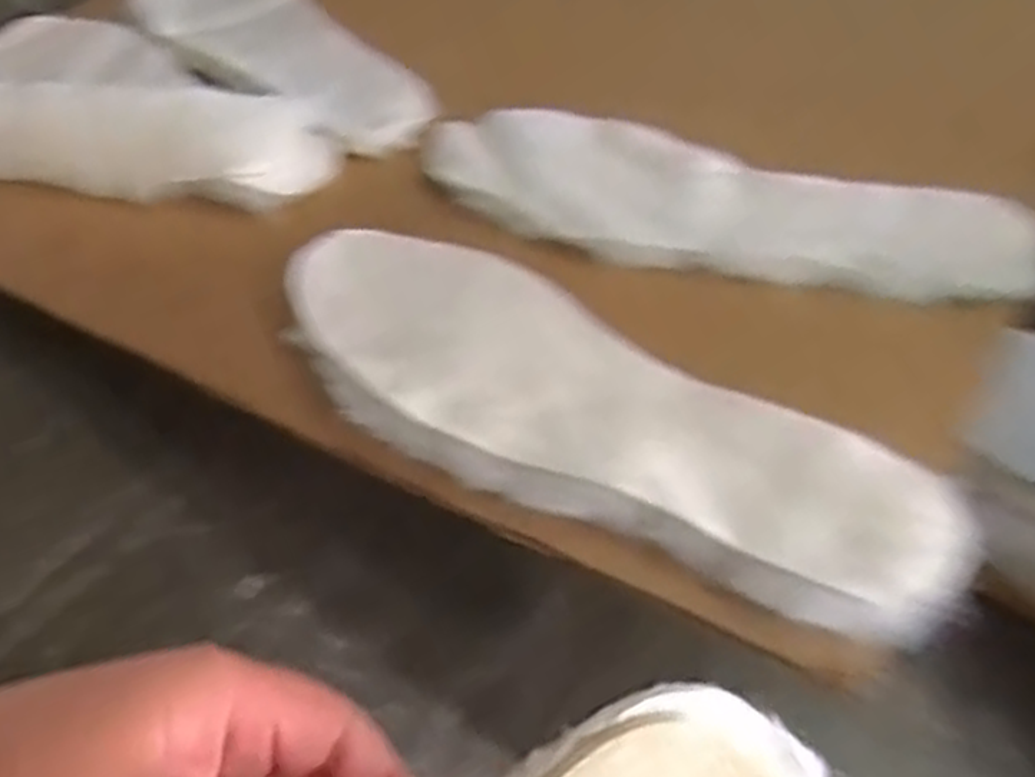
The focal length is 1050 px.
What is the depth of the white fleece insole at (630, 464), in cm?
41.1
